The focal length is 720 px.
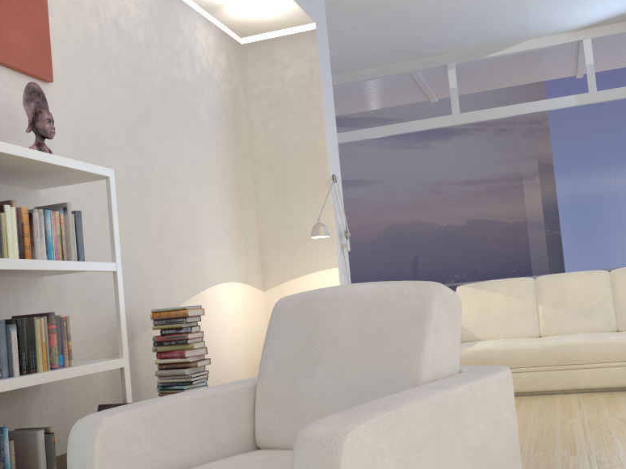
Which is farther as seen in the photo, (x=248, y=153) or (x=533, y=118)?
(x=533, y=118)

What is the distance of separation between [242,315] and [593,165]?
449 centimetres

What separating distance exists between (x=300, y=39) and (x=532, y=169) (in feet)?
10.9

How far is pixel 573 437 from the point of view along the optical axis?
357 centimetres

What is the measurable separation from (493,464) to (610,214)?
6.72 m

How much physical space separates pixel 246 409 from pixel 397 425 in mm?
852

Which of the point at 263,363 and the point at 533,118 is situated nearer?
the point at 263,363

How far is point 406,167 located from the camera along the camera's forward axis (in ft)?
45.3

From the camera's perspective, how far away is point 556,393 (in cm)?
498

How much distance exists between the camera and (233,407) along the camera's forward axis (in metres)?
2.19

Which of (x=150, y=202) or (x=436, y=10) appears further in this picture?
(x=436, y=10)

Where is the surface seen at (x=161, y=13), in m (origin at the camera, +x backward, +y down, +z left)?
(-5.21, -1.57, 1.07)

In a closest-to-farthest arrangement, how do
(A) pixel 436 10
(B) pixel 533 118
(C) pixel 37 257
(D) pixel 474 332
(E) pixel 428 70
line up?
1. (C) pixel 37 257
2. (D) pixel 474 332
3. (A) pixel 436 10
4. (B) pixel 533 118
5. (E) pixel 428 70

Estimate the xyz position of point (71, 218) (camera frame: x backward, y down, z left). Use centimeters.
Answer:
(-334, -7, 110)

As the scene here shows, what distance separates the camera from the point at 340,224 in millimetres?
6343

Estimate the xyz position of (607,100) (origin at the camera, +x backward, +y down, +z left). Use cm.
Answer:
(-791, -150, -329)

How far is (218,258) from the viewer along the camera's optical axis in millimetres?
5590

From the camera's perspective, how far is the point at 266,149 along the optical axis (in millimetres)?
6412

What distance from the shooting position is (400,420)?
1.50 meters

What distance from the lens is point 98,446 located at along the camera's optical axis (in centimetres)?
183

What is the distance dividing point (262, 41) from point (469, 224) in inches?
339

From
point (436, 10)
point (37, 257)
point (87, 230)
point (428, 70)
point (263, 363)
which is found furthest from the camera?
point (428, 70)

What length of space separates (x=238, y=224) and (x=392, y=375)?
4.19 metres
